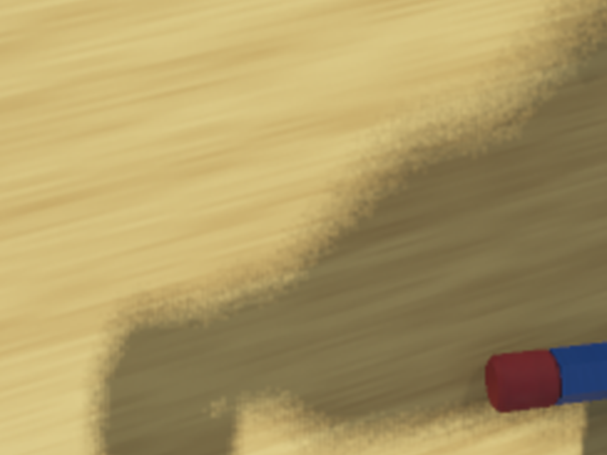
point 334,55 distance from viewpoint - 12.6 cm
line length point 483,262 to point 406,210 - 1.8 cm
point 63,113 to point 162,399 straight line - 5.1 cm
point 334,55 distance from point 414,197 - 2.9 cm
point 162,399 range from camera - 12.2 cm
point 217,38 observed depth - 12.7 cm
point 483,262 camera depth - 12.3 cm
